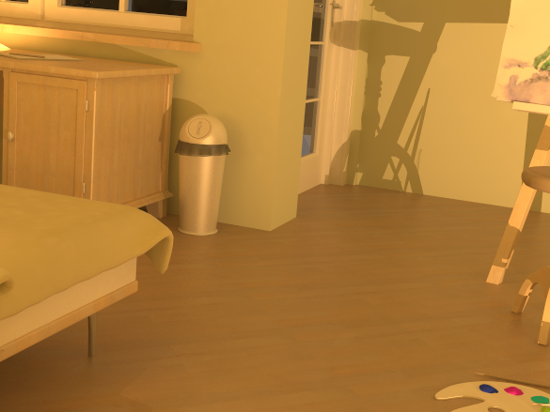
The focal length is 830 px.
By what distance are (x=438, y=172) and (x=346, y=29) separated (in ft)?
3.36

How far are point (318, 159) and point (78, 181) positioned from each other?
190 centimetres

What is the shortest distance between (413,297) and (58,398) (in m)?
1.45

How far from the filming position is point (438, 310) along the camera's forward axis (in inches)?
118

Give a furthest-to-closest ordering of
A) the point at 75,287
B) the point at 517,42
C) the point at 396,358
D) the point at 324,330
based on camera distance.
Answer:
the point at 517,42 → the point at 324,330 → the point at 396,358 → the point at 75,287

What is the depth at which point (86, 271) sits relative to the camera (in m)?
2.12

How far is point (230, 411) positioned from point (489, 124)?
3.16m

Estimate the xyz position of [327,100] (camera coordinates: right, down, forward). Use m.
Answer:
(0.32, -0.64, 5.01)

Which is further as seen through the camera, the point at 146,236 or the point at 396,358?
the point at 396,358

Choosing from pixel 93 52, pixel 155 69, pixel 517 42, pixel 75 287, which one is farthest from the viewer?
pixel 93 52

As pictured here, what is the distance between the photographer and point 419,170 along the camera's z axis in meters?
5.03

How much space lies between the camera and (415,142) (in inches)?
197

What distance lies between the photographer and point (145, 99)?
3751mm

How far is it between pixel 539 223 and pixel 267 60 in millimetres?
1810

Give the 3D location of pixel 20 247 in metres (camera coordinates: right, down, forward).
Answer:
(-0.58, 0.09, 1.96)

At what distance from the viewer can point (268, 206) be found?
12.8 feet

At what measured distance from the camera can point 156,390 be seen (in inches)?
88.1

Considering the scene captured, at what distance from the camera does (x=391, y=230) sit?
4114 mm

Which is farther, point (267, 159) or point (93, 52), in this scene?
point (93, 52)

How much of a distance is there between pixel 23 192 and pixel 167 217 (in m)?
1.59

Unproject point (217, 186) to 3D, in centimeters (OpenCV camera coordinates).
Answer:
(-26, -9, 376)

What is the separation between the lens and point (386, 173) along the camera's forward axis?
511 cm

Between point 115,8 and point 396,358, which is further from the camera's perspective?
point 115,8
